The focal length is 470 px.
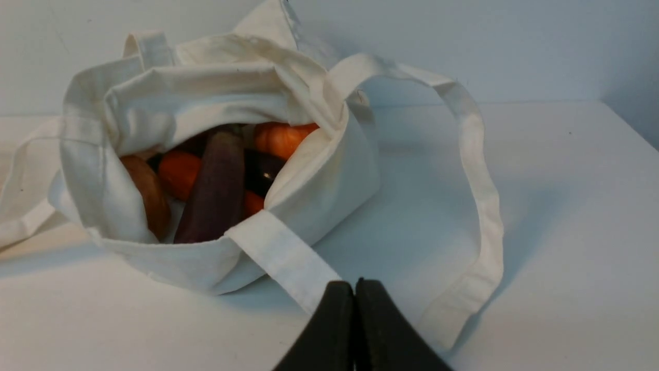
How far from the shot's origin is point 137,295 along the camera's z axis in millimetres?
286

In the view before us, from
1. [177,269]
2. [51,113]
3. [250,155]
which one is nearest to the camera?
[177,269]

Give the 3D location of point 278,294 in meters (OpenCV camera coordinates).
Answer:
(-0.031, 0.067, 0.285)

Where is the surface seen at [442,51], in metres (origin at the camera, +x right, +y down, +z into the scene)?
(0.109, -0.129, 0.454)

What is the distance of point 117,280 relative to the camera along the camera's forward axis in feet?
0.97

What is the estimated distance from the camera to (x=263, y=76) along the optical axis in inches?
13.09

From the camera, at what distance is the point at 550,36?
44.8 cm

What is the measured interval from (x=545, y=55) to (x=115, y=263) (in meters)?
0.42

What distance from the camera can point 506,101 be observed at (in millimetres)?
489

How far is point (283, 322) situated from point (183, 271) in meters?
0.06

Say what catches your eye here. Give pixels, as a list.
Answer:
- bag (330, 180)
- strap (288, 258)

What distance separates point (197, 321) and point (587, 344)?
0.738ft

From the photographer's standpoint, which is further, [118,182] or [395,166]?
[395,166]

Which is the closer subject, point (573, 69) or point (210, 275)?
point (210, 275)

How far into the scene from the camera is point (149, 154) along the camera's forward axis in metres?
0.35

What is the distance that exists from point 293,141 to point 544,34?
273 millimetres

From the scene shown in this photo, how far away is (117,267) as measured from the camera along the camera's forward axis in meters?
0.30

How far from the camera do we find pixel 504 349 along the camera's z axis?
0.10m
